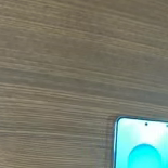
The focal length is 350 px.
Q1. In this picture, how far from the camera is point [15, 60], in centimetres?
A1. Approximately 34.4 centimetres

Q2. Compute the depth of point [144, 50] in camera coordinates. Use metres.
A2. Approximately 0.398 metres

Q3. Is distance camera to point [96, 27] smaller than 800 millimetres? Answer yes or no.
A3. Yes

